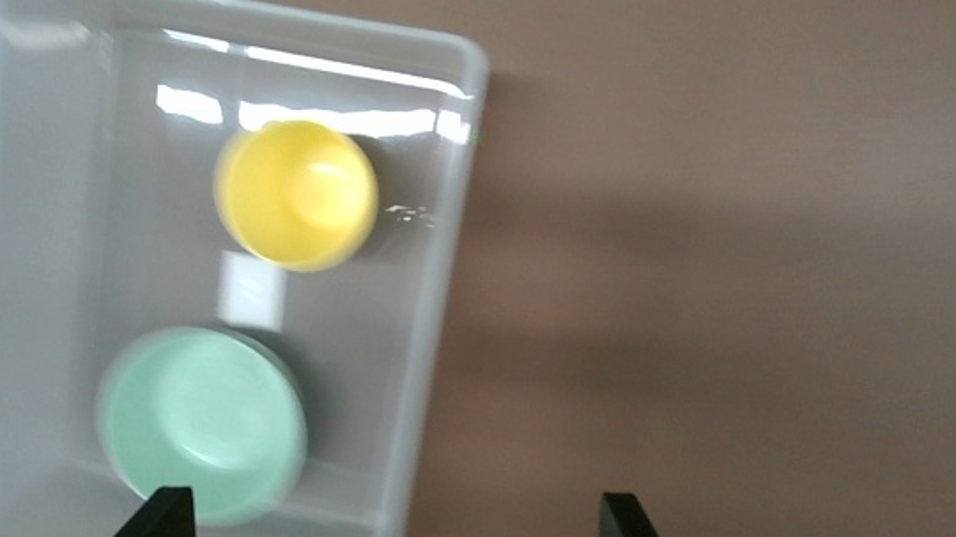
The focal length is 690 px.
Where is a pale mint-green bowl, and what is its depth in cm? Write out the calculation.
Pixel: (199, 404)
Edges: (98, 426), (305, 426)
Apparent span = 305 - 98 = 207 px
Actual span ~ 13.0 cm
Distance from the camera = focal length * actual span / apparent span = 690 * 13.0 / 207 = 43.3 cm
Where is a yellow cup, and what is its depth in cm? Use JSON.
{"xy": [292, 183], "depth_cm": 41.6}
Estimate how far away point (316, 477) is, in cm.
46.2
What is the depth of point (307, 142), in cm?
39.5
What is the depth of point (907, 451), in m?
0.441
